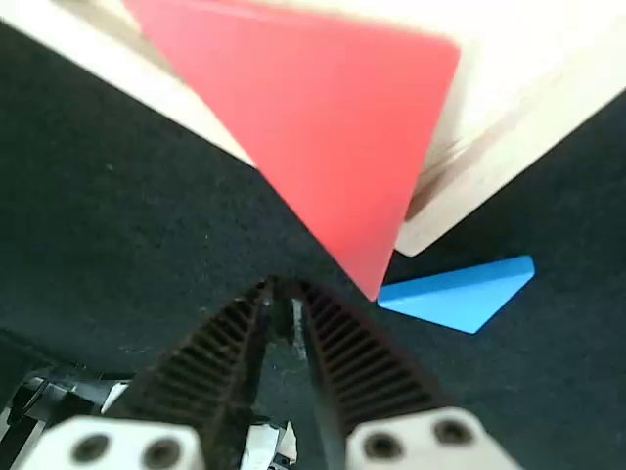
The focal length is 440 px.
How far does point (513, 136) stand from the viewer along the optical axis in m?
0.11

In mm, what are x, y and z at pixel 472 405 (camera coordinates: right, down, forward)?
(77, 83, 209)

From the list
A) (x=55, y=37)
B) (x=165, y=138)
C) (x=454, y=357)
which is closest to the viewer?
(x=55, y=37)

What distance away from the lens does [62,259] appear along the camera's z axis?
174 mm

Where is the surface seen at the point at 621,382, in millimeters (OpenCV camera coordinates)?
(128, 63, 180)

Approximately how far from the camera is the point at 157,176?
136 millimetres

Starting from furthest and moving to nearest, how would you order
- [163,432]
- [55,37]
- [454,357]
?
[454,357]
[55,37]
[163,432]

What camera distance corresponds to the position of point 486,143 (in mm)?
110

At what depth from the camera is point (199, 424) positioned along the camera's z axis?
8.2 centimetres

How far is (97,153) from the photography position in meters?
0.13

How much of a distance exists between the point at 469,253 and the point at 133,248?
0.383ft

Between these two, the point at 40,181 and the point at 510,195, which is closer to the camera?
the point at 510,195

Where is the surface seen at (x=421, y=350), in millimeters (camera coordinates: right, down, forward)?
(47, 50, 183)

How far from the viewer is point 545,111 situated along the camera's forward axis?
10.2 centimetres

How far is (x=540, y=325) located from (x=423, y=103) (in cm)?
10.6

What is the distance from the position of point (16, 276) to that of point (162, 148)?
4.27 inches

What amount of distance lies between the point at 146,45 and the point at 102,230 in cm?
7.8

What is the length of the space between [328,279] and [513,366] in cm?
8.8

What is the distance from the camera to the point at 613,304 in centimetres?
14.8

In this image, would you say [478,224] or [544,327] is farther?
[544,327]

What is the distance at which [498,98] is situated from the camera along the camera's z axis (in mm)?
103

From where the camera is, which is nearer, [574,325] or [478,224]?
[478,224]

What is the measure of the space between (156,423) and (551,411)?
19.2cm
